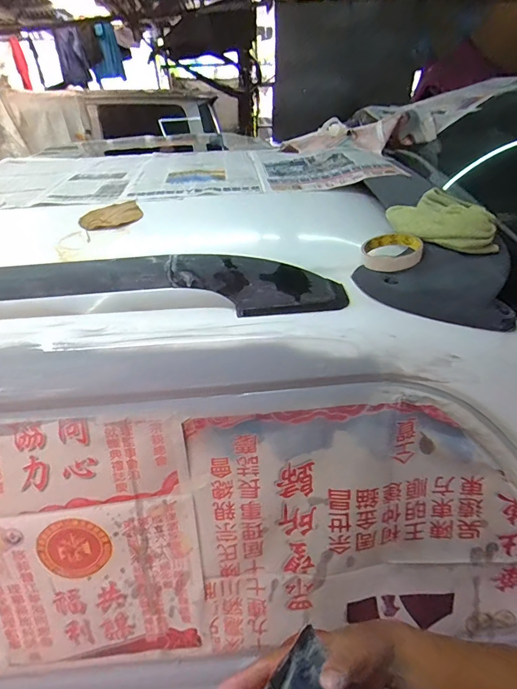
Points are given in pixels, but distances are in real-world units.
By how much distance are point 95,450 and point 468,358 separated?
0.491m

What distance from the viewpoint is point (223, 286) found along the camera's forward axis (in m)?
0.511

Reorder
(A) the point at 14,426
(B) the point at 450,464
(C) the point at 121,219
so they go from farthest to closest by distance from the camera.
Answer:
(C) the point at 121,219, (B) the point at 450,464, (A) the point at 14,426

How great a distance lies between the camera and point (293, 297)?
51.9cm

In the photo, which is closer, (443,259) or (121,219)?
(443,259)

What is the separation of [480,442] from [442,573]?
0.717ft

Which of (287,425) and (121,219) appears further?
(121,219)

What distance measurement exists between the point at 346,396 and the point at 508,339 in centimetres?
22.6

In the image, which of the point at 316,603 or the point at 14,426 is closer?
the point at 14,426

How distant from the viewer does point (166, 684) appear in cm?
62.4

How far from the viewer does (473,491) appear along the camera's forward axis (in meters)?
0.550

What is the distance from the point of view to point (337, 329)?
49.7 centimetres

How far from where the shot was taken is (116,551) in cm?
54.7

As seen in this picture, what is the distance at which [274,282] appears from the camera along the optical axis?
51.7 cm

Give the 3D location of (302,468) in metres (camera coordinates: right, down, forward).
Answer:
(0.059, 0.168, 0.533)

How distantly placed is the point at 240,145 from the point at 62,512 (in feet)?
4.082

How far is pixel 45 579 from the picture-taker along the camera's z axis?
551 millimetres

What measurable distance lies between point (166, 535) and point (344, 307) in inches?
15.77

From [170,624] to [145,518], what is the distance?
0.615ft

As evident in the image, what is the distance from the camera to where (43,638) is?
0.585 meters

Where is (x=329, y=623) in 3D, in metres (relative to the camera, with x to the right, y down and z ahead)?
(0.108, 0.422, 0.593)

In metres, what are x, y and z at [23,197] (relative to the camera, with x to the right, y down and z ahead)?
(-0.526, -0.329, 0.879)

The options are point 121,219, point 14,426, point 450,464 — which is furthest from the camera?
point 121,219
